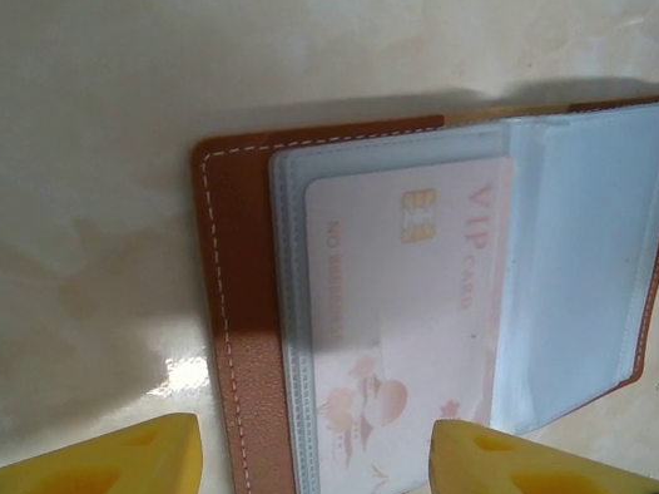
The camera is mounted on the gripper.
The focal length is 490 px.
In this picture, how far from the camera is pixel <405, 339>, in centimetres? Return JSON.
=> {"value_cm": 11.8}
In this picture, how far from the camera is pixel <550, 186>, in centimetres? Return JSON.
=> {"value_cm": 13.1}
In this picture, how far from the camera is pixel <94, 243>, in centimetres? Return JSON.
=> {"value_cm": 8.9}
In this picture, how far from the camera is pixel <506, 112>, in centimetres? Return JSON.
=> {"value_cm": 12.9}
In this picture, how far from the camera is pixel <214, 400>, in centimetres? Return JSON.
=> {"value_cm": 11.0}
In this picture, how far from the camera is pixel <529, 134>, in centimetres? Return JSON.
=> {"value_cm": 12.3}
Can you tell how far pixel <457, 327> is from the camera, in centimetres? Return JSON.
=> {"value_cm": 12.6}
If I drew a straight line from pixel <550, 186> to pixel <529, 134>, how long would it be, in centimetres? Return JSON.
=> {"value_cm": 1.7}
